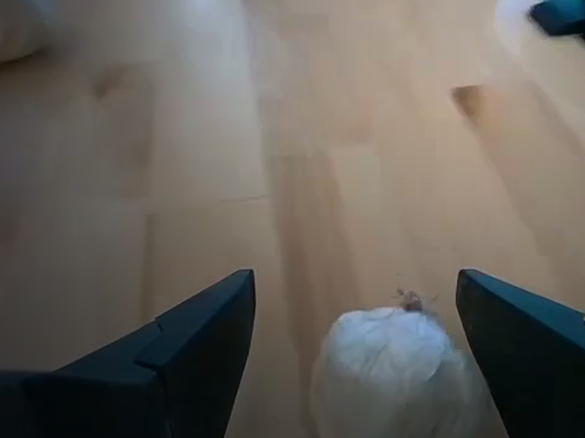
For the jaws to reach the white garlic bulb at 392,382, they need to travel 0.005 m to the right, 0.003 m down and 0.030 m back.
